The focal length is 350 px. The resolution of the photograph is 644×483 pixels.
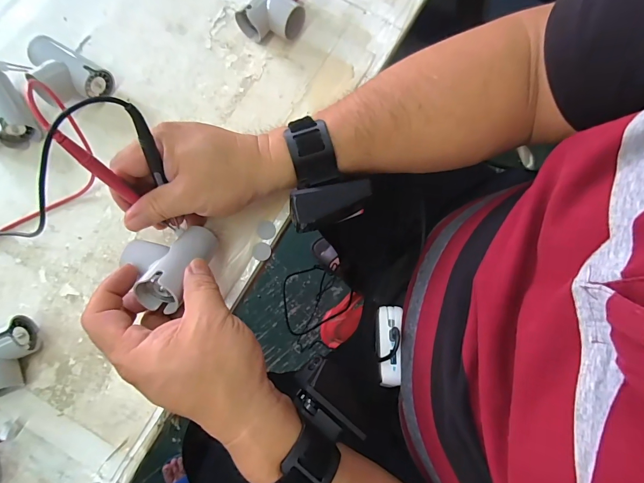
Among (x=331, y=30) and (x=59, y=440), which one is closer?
(x=59, y=440)

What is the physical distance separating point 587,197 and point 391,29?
28.6 centimetres

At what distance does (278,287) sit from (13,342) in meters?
0.797

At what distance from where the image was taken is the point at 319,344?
3.374 feet

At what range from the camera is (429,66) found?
274 millimetres

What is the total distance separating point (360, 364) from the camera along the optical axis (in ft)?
1.592

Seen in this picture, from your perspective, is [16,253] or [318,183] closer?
[318,183]

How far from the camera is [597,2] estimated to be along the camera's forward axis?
0.777ft

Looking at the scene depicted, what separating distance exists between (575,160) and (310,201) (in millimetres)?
181

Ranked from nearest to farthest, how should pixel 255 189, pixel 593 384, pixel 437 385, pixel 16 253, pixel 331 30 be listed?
pixel 593 384 < pixel 437 385 < pixel 255 189 < pixel 16 253 < pixel 331 30

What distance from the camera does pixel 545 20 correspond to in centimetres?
25.6

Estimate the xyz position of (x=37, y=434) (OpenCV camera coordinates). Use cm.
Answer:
(-24.0, 16.3, 29.8)

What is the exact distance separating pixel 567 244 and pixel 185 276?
0.833ft

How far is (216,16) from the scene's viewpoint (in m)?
0.390

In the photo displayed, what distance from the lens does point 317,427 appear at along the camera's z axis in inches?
10.15

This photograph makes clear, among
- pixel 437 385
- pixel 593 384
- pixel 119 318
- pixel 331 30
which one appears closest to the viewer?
pixel 593 384

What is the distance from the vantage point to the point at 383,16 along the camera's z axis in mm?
388

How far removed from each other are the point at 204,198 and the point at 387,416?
0.352 meters

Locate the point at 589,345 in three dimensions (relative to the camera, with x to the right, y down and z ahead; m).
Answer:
(0.140, 0.054, 0.185)

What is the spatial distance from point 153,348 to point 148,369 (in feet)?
0.040

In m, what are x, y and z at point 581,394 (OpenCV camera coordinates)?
(0.131, 0.078, 0.179)

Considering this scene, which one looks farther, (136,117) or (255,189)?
(255,189)

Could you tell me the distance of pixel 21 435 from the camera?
0.297 metres
